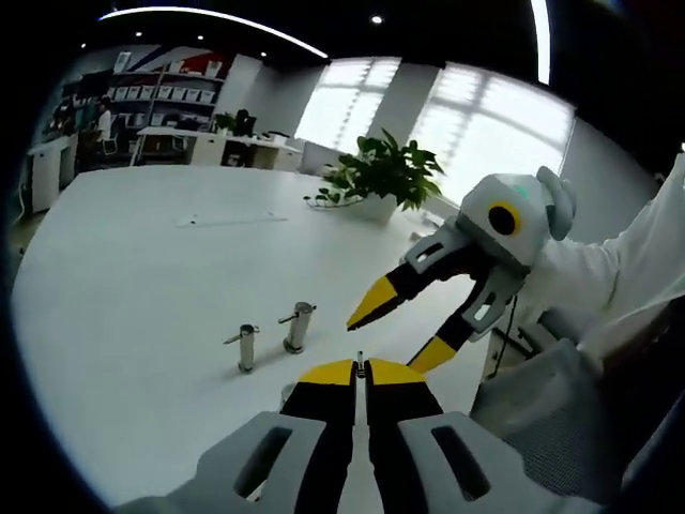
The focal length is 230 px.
### What distance separates point (330, 131) from the camera? A rough figure will do.
3.3 m

### does the camera sit more than 2 m from point (315, 66)
Yep

### Depth to point (384, 104), please. A rough figure will do.
2.6 m

### Of point (507, 377) and point (305, 162), which has the smaller depth?
Point (507, 377)

